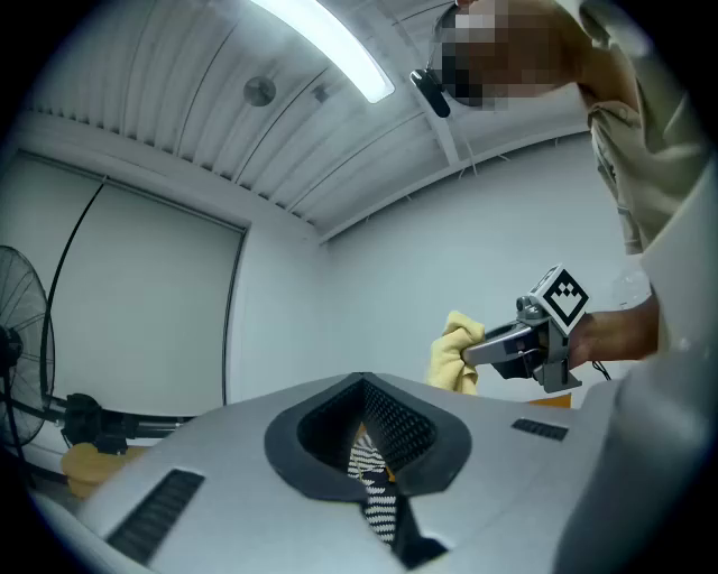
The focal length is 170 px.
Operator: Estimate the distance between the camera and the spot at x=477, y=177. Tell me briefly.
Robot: Its depth is about 1.38m.
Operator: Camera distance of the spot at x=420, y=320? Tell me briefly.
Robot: 1.45m.
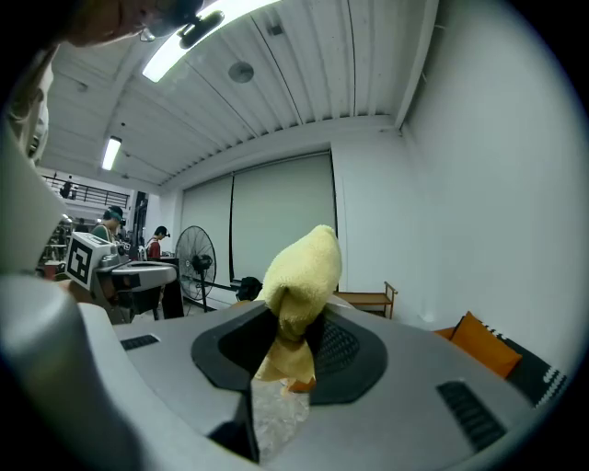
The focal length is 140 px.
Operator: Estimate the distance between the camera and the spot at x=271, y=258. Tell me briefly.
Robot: Its depth is about 2.06m.
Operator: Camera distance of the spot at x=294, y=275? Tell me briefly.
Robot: 0.08m.
